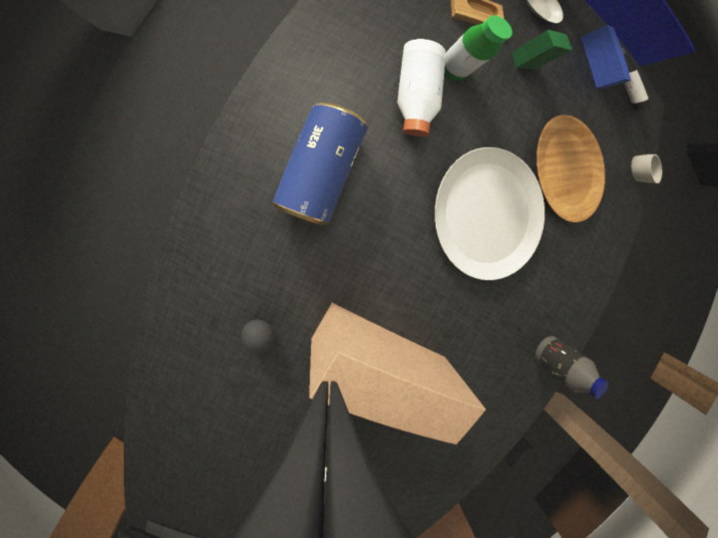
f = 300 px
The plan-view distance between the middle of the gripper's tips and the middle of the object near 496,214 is 235 mm.
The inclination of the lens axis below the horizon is 75°.
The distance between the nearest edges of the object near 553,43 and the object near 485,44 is 91 mm.
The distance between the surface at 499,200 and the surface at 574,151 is 187 mm.
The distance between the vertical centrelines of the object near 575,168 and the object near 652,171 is 240 mm.
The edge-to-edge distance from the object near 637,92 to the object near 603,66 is 68 mm.
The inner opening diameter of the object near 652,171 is 54 mm.
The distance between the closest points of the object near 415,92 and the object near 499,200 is 49 mm.
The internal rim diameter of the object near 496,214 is 177 mm.
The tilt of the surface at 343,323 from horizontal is 90°.
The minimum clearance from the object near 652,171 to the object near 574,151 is 125 mm.
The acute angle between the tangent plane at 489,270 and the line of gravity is 57°.
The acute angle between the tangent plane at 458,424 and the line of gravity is 90°.
